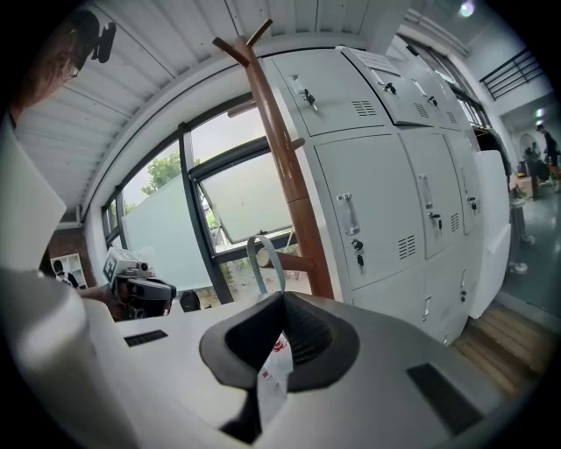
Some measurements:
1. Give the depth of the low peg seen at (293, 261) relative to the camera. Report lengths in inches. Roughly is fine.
about 6 in
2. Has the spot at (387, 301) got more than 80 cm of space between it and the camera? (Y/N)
N
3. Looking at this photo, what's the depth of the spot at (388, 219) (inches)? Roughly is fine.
about 13 in
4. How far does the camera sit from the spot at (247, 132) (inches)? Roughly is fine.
about 46 in
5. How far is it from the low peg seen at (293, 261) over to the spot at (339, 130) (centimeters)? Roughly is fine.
about 39 cm
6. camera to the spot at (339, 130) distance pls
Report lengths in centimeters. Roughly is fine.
about 32 cm
